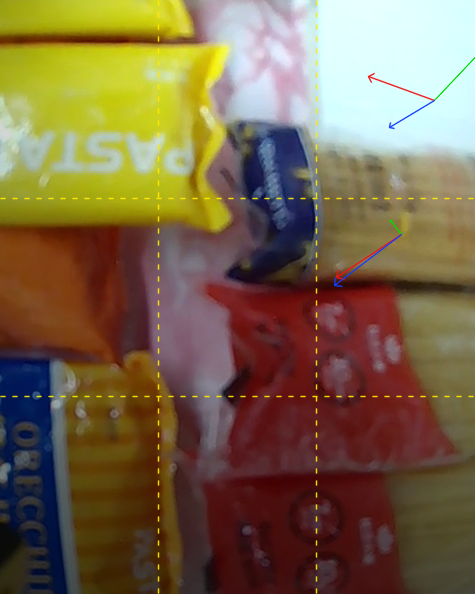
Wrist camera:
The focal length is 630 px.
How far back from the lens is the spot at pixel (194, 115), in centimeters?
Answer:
25.2
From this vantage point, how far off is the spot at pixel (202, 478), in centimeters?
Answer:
22.4
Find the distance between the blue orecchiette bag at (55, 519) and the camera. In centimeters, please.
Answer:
25.3
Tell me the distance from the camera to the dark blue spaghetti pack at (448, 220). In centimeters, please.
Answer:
25.2
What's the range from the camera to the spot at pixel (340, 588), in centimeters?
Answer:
21.8
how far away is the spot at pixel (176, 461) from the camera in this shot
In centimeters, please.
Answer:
31.3
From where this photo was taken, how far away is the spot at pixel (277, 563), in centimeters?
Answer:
21.5
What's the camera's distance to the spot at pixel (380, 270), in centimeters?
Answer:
24.7
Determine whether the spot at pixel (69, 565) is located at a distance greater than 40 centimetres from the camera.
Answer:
nope
